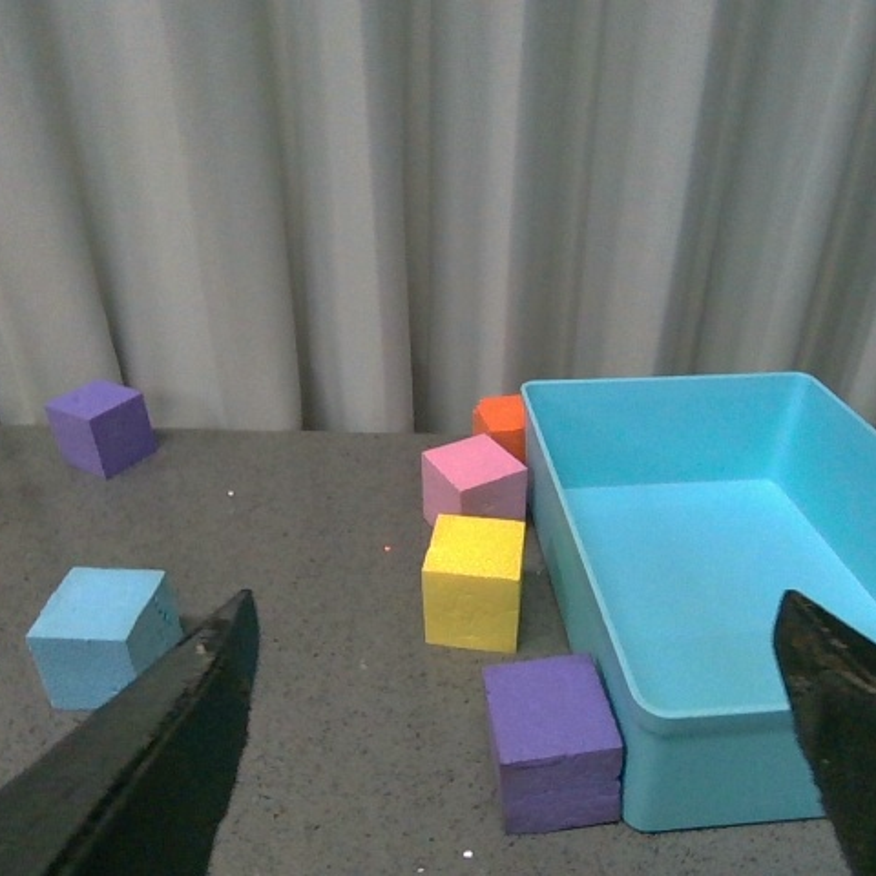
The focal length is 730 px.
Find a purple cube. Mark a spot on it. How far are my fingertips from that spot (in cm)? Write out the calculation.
Where the fingertips would meet: pixel (499, 610), depth ≈ 10.0 cm
Purple cube: pixel (99, 420), depth ≈ 63.0 cm
Forward = object depth - fingertip depth = 63.0 - 10.0 = 53.0 cm
Right of the fingertips ≈ -30.7 cm
Down from the fingertips ≈ -4.5 cm
Total distance = sqrt(forward^2 + right^2 + down^2) = sqrt(53.0^2 + (-30.7)^2 + (-4.5)^2) = 61.4 cm
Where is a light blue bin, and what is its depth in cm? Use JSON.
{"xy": [694, 497], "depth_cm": 61.2}
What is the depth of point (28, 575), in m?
0.539
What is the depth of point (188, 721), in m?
0.076
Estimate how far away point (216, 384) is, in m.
0.707
